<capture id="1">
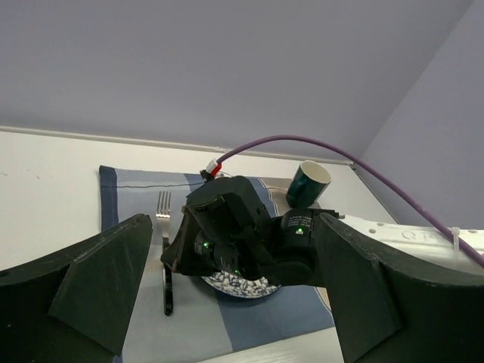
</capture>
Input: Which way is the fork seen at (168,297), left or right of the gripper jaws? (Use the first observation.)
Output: left
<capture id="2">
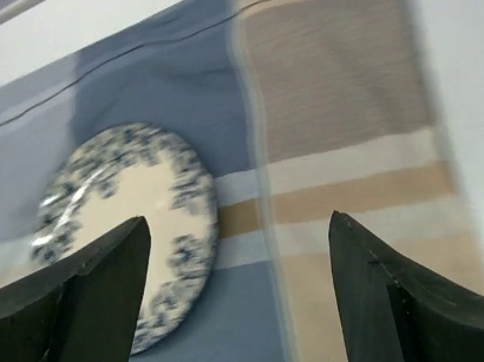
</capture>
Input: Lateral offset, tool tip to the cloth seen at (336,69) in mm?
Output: right 73 millimetres
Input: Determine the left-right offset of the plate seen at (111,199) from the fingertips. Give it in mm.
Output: left 133 millimetres
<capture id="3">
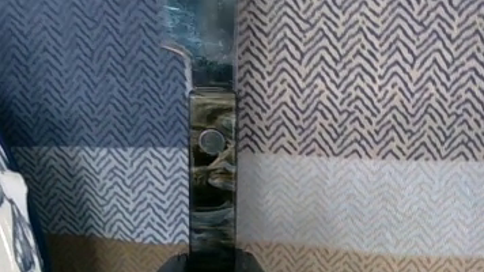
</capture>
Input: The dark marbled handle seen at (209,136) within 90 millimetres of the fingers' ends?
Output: yes
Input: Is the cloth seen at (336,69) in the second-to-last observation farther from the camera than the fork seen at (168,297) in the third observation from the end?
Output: no
